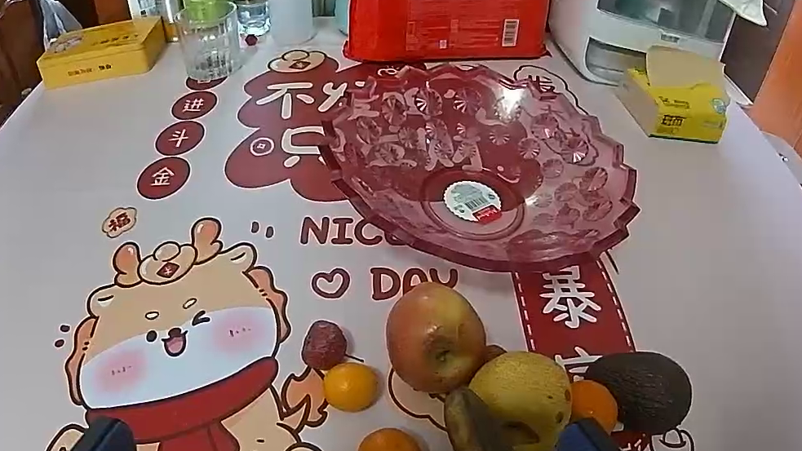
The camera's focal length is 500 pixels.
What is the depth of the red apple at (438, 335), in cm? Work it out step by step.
Real size ≈ 6.3 cm
Edges: (399, 375), (470, 304)
Size in the image = √((470 − 399)² + (375 − 304)²) = 100 px
Depth = focal length × real size ÷ size in the image = 500 × 6.3 ÷ 100 = 31.5 cm
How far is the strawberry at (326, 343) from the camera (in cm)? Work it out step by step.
Real size ≈ 3.4 cm
Edges: (302, 358), (344, 332)
Size in the image = √((344 − 302)² + (358 − 332)²) = 49 px
Depth = focal length × real size ÷ size in the image = 500 × 3.4 ÷ 49 = 34.7 cm
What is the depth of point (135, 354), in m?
0.357
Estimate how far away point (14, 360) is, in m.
0.351
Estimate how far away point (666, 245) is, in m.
0.424
